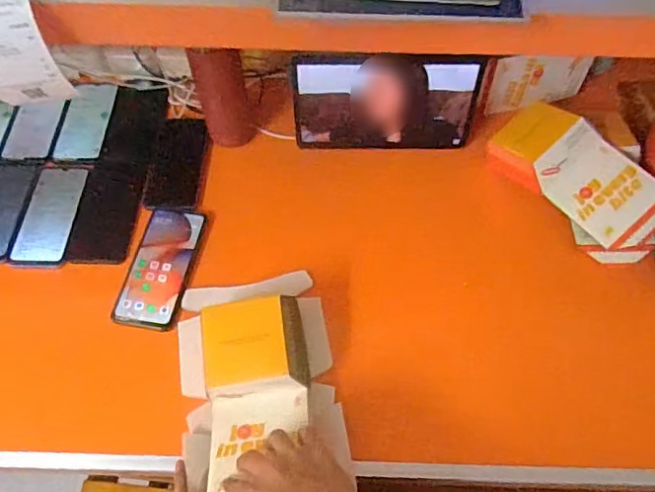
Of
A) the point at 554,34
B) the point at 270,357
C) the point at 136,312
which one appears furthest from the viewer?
the point at 136,312

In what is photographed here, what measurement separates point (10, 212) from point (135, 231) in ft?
0.553

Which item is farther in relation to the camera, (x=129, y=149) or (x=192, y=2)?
(x=129, y=149)

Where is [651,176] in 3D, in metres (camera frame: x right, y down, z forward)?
(0.407, -0.087, 0.688)

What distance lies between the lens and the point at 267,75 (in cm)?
84.6

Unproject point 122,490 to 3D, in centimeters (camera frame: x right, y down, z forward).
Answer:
(-35.8, 42.7, 96.7)

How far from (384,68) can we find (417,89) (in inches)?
2.21

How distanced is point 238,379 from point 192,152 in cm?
36.3

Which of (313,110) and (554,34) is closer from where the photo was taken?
(554,34)

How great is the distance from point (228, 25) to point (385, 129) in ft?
0.986

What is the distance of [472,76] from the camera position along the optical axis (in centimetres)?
70.2

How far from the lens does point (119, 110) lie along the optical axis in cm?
82.9

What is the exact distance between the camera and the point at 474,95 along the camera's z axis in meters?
0.730

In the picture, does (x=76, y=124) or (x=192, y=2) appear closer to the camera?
(x=192, y=2)

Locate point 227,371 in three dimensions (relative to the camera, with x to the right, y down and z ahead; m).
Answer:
(-0.108, 0.135, 0.593)

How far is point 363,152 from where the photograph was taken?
32.41 inches

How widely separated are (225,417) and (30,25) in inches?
16.44

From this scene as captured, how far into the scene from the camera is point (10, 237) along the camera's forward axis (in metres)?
0.733

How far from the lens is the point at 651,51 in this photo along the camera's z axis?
1.563 ft

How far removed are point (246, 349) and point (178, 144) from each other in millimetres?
360

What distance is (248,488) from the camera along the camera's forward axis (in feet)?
1.618

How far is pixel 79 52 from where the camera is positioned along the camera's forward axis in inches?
33.46

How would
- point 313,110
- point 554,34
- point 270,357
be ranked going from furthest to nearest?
1. point 313,110
2. point 270,357
3. point 554,34
